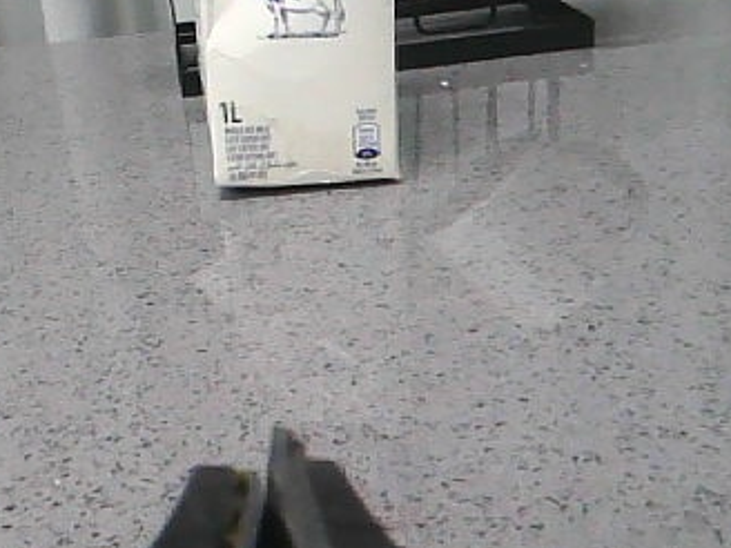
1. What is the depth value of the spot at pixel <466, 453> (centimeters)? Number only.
26.5
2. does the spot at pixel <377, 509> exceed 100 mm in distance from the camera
yes
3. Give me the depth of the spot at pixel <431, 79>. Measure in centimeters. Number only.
57.3
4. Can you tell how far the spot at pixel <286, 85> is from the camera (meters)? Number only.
0.411
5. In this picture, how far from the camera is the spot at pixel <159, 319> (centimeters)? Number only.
33.8
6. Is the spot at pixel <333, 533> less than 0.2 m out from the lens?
yes
